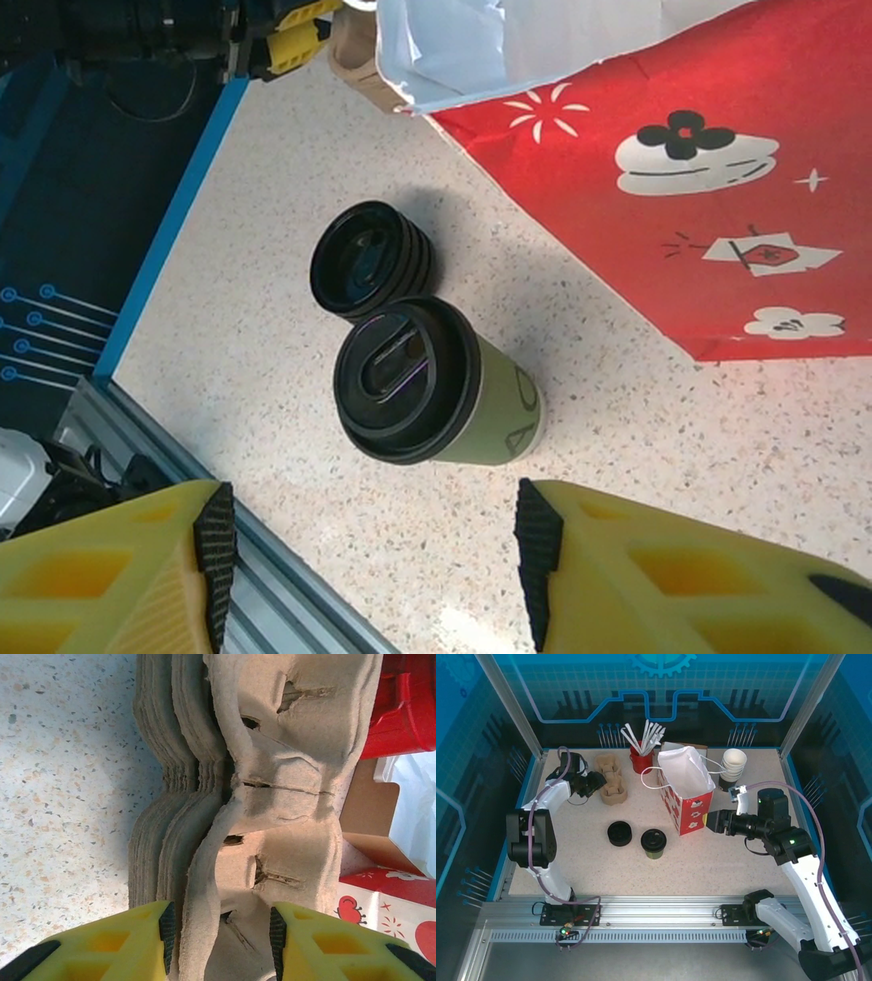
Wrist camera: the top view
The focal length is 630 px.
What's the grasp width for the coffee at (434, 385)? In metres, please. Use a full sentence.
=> The width of the coffee at (434, 385) is 0.113 m.
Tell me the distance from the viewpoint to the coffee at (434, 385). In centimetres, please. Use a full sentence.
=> From the lens, the coffee at (434, 385) is about 29.3 cm away.
